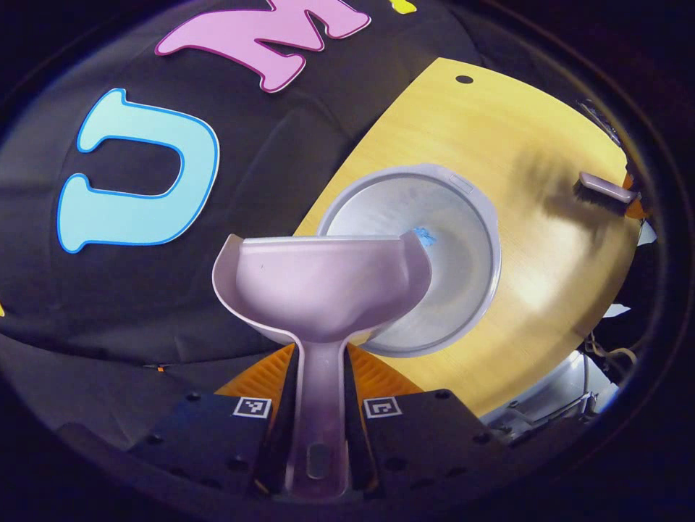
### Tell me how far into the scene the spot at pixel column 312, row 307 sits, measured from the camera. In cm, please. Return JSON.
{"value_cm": 16}

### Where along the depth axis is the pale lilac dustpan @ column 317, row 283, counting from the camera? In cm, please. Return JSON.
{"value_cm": 16}

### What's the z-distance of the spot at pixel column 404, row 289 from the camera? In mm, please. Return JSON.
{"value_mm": 169}

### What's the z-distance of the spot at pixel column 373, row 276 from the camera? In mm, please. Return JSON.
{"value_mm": 169}

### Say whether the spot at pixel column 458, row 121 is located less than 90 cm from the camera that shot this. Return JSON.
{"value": true}

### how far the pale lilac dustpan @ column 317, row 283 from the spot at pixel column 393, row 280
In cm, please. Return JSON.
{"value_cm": 6}

